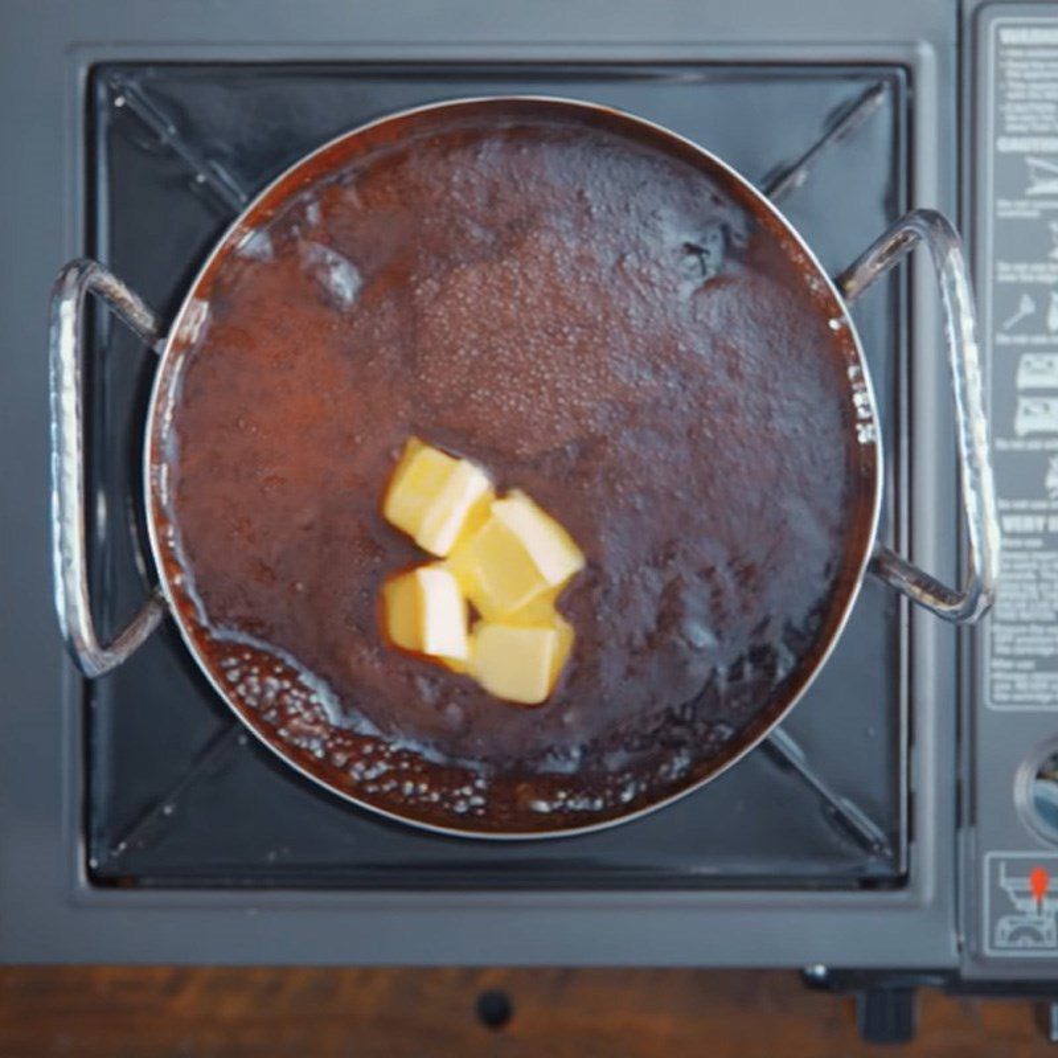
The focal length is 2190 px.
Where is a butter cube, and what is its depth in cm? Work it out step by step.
Position in the image: (515, 557)
Opposite edges: (464, 591), (561, 527)
Size in pixels = √((561 - 464)² + (591 - 527)²) = 116 px
True size ≈ 3.5 cm
Depth = focal length · true size / size in pixels = 2190 · 3.5 / 116 = 66.1 cm
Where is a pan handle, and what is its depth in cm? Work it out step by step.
Position in the image: (73, 460)
Opposite edges: (81, 258), (89, 675)
Size in pixels = √((89 - 81)² + (675 - 258)²) = 417 px
True size ≈ 11.4 cm
Depth = focal length · true size / size in pixels = 2190 · 11.4 / 417 = 59.9 cm
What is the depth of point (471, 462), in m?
0.670
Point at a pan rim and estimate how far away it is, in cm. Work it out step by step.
Position in the image: (242, 232)
Opposite edges: (205, 258), (819, 671)
Size in pixels = √((819 - 205)² + (671 - 258)²) = 740 px
True size ≈ 22.1 cm
Depth = focal length · true size / size in pixels = 2190 · 22.1 / 740 = 65.4 cm
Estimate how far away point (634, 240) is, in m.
0.668
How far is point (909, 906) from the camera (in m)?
0.688
